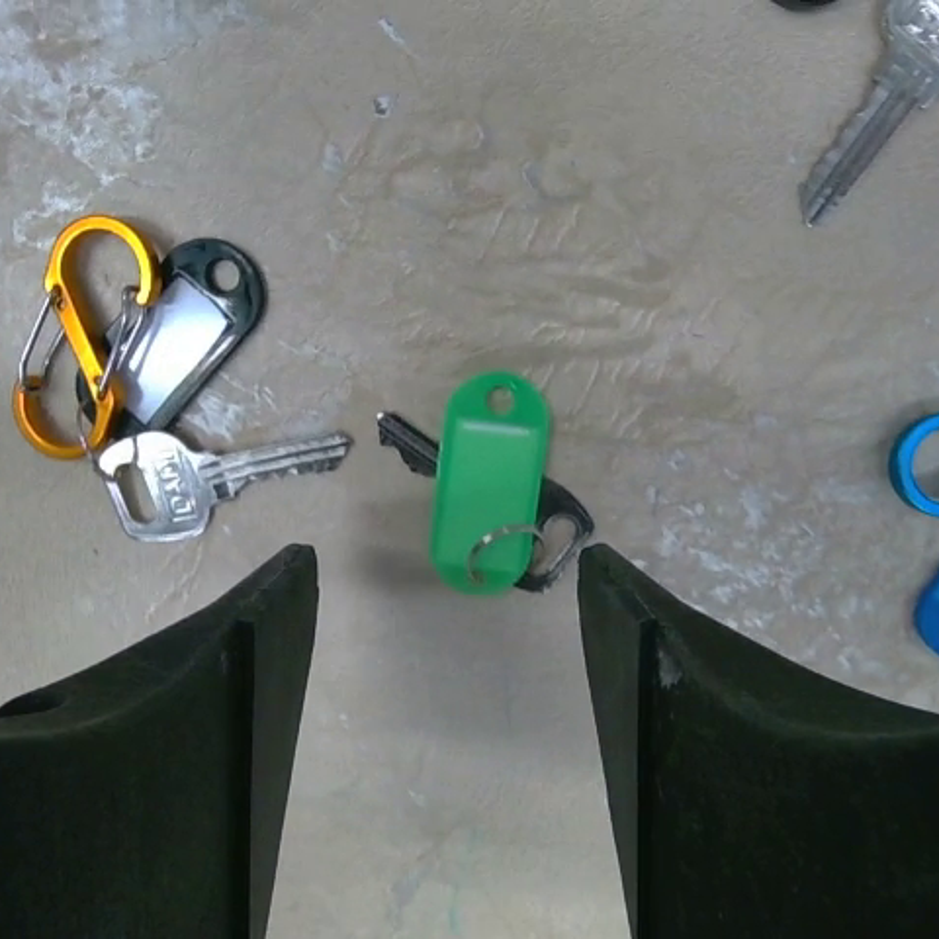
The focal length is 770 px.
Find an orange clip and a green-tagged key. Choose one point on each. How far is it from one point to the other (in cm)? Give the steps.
Orange clip: at (81, 333), depth ≈ 15.4 cm
Green-tagged key: at (493, 441), depth ≈ 16.1 cm
Difference across the image ≈ 8.6 cm
Depth difference = 16.1 − 15.4 = 0.7 cm
Distance = √(difference across the image² + depth difference²) = √(8.6² + 0.7²) = 8.6 cm
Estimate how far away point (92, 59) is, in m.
0.147
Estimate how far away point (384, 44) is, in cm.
14.6
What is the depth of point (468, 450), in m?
0.161
